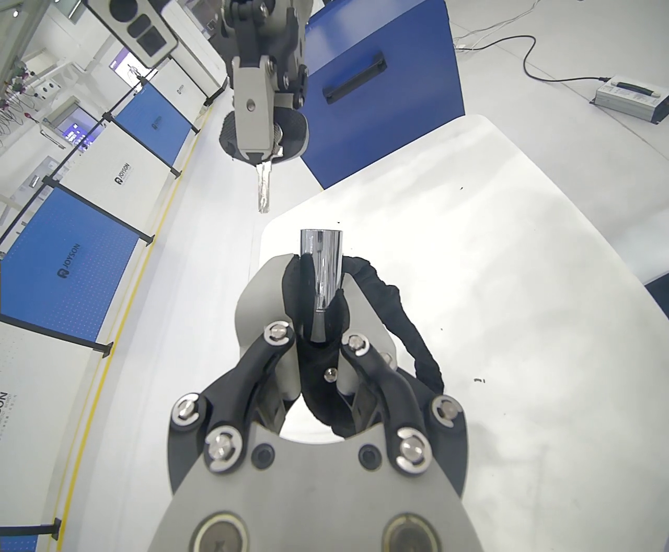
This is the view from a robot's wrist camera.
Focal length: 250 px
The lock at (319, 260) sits 10.7 centimeters from the camera.
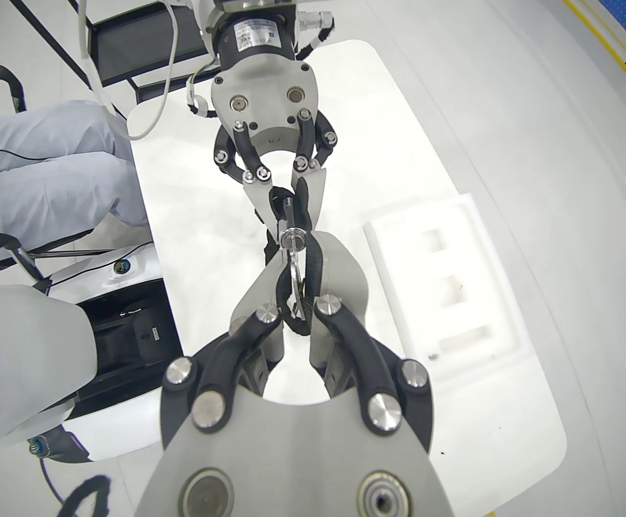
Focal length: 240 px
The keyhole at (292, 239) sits 15.5 centimeters from the camera.
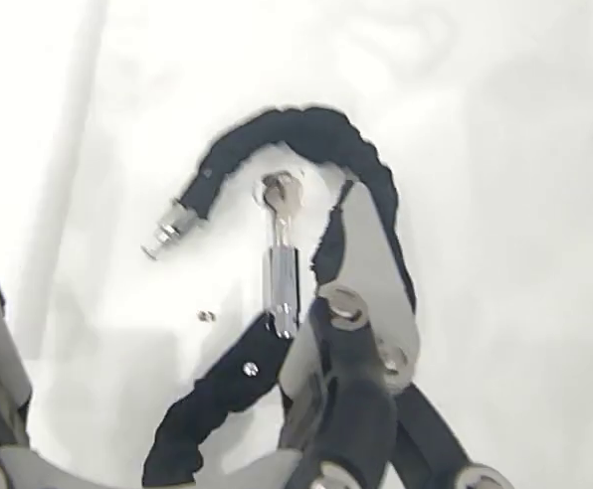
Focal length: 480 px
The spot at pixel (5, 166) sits 23.2 centimeters from the camera.
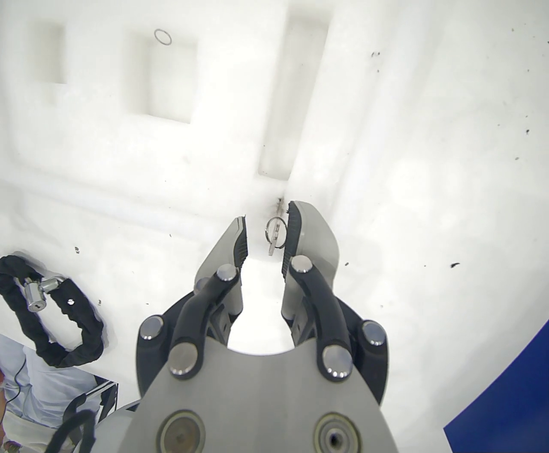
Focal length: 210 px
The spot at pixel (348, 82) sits 12.7 centimeters from the camera.
